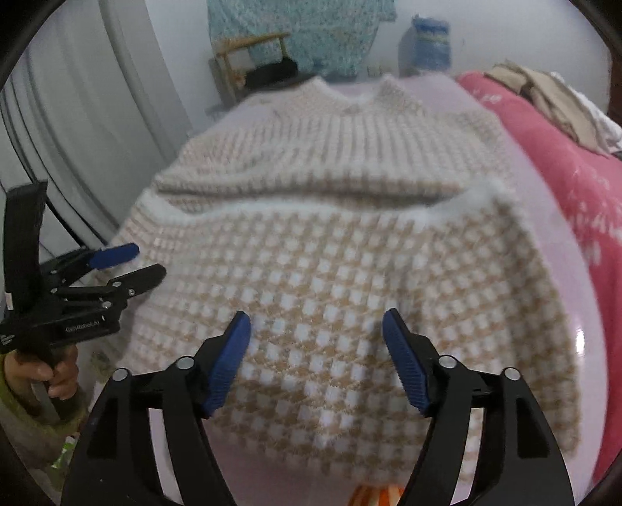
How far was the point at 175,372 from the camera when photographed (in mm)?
64

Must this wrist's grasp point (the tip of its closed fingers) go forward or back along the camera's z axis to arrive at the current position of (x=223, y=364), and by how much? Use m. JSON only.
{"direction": "back", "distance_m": 0.050}

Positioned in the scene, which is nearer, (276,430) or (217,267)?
(276,430)

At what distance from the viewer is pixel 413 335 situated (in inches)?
3.50

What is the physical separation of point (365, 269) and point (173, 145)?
5.741ft

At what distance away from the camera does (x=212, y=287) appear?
0.457 feet

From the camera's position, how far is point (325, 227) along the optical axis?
15.0 centimetres

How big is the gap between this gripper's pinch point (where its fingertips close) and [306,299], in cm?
1.4

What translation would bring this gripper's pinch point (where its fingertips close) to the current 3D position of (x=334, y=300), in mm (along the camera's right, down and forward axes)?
(9, -12, 0)

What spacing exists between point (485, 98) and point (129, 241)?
61.4 centimetres

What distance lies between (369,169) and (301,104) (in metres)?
0.26

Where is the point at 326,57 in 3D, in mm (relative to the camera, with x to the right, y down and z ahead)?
(72, -1346, 1224)

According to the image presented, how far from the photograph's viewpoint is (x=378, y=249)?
13.9 cm

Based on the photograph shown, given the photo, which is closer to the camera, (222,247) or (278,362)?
(278,362)

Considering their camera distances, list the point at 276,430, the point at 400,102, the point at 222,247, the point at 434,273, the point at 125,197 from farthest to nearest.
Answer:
1. the point at 125,197
2. the point at 400,102
3. the point at 222,247
4. the point at 434,273
5. the point at 276,430

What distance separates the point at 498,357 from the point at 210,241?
19.5cm

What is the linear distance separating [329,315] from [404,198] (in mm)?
91

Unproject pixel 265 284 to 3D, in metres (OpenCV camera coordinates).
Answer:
(-0.029, 0.017, 0.134)

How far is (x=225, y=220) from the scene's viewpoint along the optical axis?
0.17 m

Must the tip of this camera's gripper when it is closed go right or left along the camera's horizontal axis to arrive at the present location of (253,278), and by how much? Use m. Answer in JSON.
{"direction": "left", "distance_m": 0.038}

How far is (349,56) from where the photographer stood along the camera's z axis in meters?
1.20

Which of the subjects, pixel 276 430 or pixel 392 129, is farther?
pixel 392 129

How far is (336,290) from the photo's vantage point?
0.434 ft

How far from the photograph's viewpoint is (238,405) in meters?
0.10

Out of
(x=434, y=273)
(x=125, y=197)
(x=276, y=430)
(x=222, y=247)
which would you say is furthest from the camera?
(x=125, y=197)

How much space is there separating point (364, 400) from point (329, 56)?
5.936 feet

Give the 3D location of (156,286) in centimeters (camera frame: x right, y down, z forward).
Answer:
(-13.2, 2.6, 16.5)
